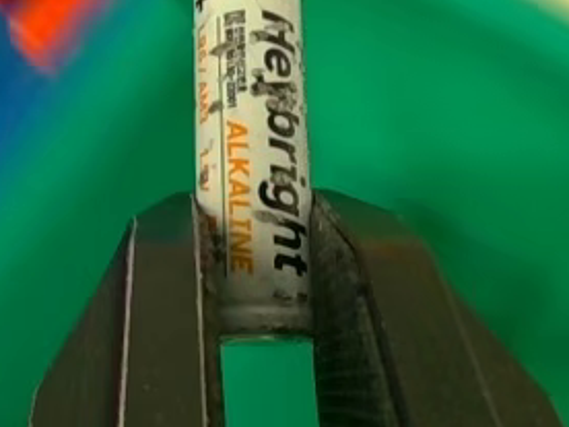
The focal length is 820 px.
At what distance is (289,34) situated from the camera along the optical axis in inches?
4.15

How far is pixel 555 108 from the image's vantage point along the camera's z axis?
15.1 centimetres

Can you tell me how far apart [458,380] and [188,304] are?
22mm

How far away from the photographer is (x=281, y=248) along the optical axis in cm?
9.5

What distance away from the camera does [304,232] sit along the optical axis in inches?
3.82

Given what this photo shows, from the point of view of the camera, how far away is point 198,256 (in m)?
0.079

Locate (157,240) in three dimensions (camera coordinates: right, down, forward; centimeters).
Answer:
(-1.3, 0.3, 8.2)

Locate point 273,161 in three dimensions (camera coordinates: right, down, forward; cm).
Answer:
(-0.2, -0.6, 9.8)

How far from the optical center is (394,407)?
6.4 cm

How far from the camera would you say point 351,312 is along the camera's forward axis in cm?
7.5

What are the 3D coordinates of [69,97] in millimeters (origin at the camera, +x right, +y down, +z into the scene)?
(-35, -19, 130)

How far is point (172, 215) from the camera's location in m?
0.088

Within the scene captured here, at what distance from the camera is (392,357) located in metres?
0.067

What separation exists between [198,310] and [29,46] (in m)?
0.144
